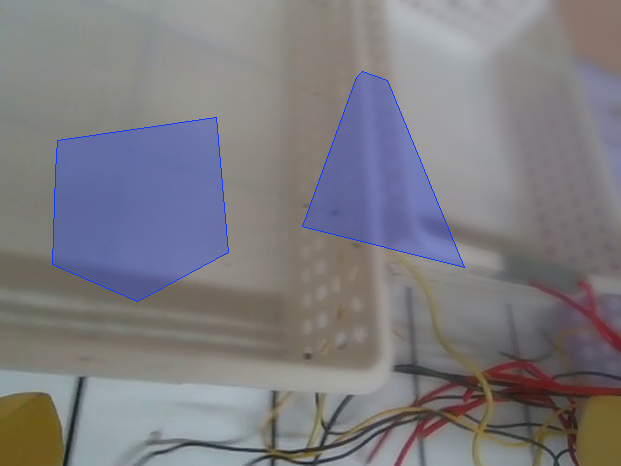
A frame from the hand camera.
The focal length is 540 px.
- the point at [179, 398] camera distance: 26.8 centimetres
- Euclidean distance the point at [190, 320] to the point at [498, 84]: 38.7 centimetres
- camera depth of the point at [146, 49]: 33.9 centimetres
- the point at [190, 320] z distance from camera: 28.4 centimetres
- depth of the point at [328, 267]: 29.1 centimetres
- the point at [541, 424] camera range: 38.6 centimetres
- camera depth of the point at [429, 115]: 46.1 centimetres
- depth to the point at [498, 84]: 51.7 centimetres
